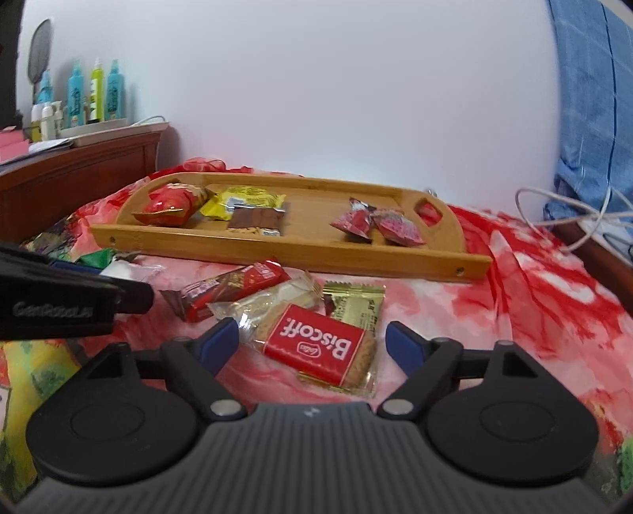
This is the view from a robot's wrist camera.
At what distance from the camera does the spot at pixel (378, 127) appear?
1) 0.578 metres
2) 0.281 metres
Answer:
1
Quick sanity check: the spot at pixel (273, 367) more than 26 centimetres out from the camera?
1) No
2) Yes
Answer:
1
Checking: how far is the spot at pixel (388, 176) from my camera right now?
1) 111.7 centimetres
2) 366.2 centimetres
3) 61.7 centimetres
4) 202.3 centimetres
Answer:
3
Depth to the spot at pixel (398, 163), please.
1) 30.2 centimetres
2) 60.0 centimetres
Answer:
2
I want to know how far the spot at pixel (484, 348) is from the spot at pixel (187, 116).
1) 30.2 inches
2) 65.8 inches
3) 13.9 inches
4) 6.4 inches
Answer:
1
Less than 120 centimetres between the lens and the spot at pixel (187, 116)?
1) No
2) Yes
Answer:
2
